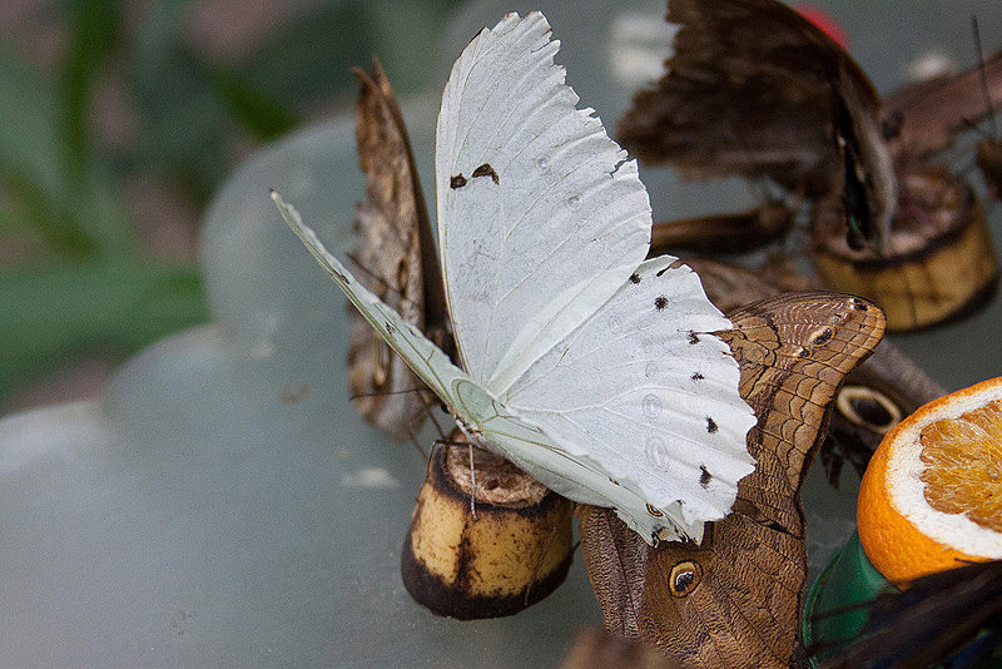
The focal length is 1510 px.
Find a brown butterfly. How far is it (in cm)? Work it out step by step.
Location: (390, 262)
Edge pixels: (378, 63), (397, 439)
Span in the image = √((397 − 378)² + (439 − 63)²) = 376 px
Real span ≈ 6.5 cm
Distance from the camera = focal length × real span ÷ span in the image = 1510 × 6.5 ÷ 376 = 26.1 cm
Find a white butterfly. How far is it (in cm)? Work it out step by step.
Location: (565, 302)
Edge pixels: (456, 62), (678, 535)
Span in the image = √((678 − 456)² + (535 − 62)²) = 523 px
Real span ≈ 7.6 cm
Distance from the camera = focal length × real span ÷ span in the image = 1510 × 7.6 ÷ 523 = 21.9 cm
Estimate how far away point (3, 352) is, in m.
0.354
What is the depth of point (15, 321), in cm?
35.1
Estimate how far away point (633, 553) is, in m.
0.220
